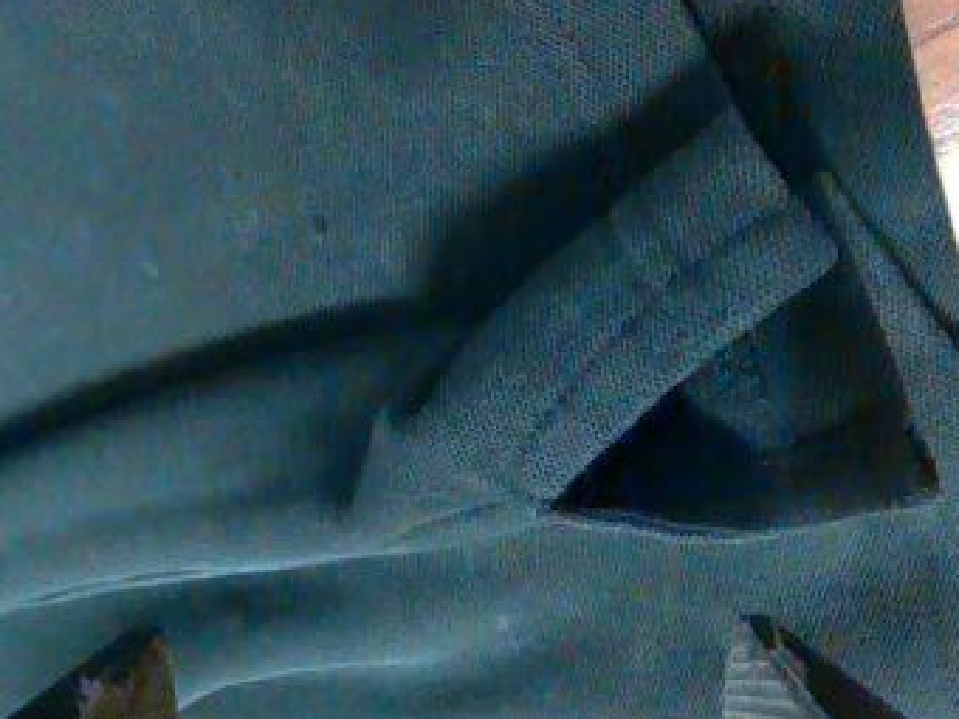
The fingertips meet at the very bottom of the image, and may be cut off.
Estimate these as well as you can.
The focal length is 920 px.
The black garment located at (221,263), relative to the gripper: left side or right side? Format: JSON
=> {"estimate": "left"}
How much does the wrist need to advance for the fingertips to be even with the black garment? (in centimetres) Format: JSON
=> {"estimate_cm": 7.9}
